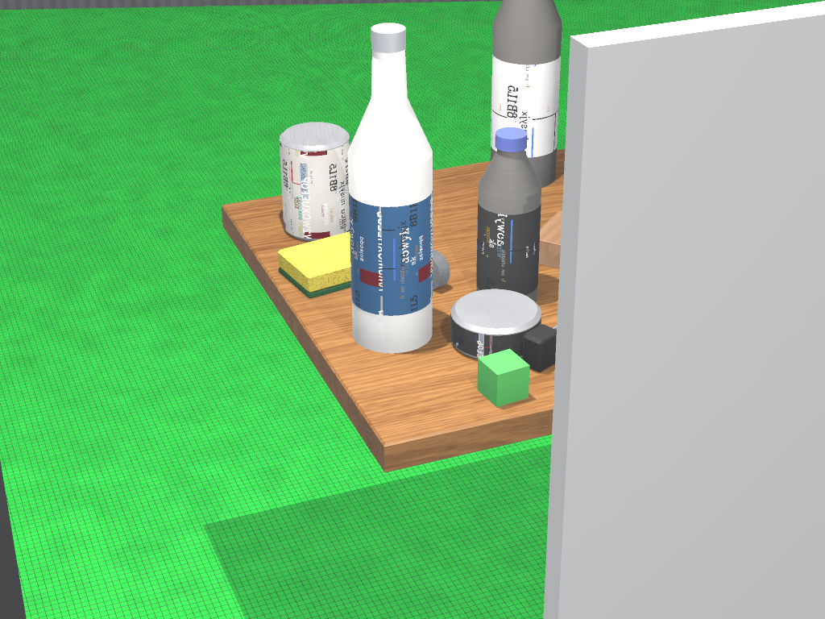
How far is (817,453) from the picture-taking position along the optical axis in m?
0.98

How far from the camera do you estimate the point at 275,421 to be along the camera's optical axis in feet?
7.96

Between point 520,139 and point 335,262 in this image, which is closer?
point 520,139

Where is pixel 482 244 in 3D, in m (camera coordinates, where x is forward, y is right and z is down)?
(1.465, 0.068, -0.063)

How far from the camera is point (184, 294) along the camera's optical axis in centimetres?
280.7

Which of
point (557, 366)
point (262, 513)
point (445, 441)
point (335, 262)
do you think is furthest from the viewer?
point (262, 513)

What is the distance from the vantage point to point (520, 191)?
1.43 m

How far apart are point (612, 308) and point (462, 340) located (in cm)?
54.7

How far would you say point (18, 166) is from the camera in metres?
3.33

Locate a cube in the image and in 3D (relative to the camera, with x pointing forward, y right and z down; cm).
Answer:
(503, 377), at (132.0, 7.9, 5.9)

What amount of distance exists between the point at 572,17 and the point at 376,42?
3.03 meters

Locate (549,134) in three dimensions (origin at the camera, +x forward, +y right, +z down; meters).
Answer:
(1.714, 0.155, -0.198)

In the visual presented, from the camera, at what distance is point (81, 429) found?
2410mm

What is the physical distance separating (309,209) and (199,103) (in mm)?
2137

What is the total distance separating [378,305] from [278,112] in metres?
2.28

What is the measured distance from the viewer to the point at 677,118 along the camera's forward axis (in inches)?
32.16

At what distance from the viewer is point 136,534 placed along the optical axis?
7.121 ft

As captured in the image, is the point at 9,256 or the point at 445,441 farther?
the point at 9,256

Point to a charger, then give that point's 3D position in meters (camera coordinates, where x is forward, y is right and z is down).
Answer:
(540, 347), at (1.368, 0.115, 0.035)
